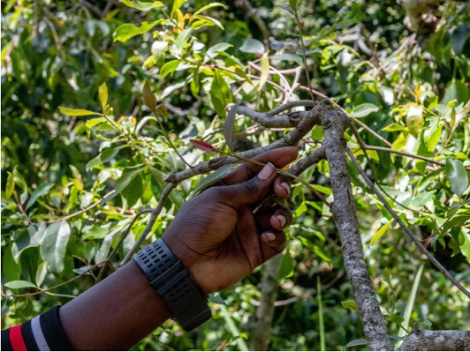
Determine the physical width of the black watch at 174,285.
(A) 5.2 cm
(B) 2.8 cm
B
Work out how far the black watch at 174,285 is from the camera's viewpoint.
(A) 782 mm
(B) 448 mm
A
